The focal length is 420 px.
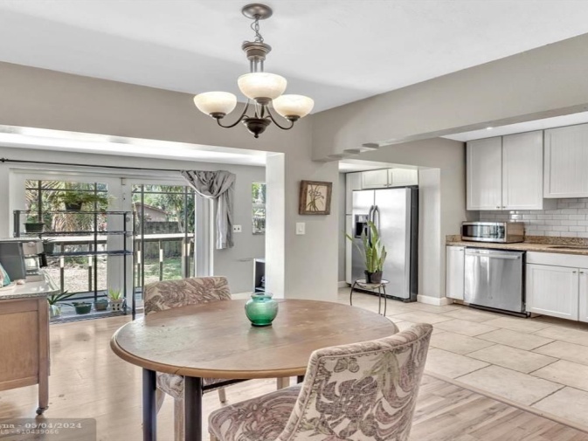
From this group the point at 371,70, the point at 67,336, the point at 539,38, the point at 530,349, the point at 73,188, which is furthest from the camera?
the point at 73,188

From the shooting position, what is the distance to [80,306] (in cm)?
500

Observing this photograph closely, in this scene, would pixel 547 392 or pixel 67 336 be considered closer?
pixel 547 392

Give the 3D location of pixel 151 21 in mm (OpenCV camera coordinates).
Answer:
(-676, -950, 2053)

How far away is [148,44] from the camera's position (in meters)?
2.35

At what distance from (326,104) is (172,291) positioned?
6.45 ft

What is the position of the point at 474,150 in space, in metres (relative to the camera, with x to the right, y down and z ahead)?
(2.36, -0.91, 5.39)

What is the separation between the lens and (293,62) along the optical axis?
254cm

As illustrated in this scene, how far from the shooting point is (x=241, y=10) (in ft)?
6.24

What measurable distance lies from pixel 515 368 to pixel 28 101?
3.89 meters

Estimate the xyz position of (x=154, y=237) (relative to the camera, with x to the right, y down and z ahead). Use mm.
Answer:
(-1901, 238, 5883)

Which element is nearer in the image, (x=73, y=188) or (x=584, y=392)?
(x=584, y=392)

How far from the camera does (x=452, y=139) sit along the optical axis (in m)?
5.31

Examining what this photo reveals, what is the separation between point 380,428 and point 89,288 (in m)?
5.06

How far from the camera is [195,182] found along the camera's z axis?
5890 mm

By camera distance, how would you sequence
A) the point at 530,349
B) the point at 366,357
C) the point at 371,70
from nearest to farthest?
the point at 366,357, the point at 371,70, the point at 530,349

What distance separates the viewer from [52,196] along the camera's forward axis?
5.17 meters

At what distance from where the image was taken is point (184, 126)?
3274 millimetres

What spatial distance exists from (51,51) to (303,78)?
1.47 meters

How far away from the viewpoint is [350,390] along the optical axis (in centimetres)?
115

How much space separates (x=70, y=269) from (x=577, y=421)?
536cm

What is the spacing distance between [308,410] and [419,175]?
4792 millimetres

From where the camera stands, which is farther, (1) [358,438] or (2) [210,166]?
(2) [210,166]
